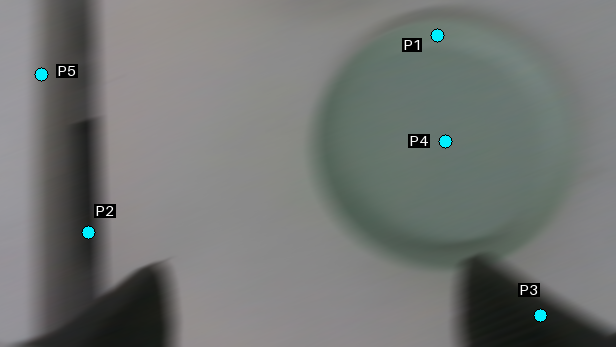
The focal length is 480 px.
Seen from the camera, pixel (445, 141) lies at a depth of 37 cm.
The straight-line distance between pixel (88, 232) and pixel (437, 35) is 35 cm.
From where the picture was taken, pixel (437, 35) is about 39 cm away.
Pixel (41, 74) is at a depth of 43 cm.
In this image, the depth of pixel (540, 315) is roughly 9 cm.
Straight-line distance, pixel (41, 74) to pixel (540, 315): 45 cm.
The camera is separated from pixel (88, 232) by 43 cm.
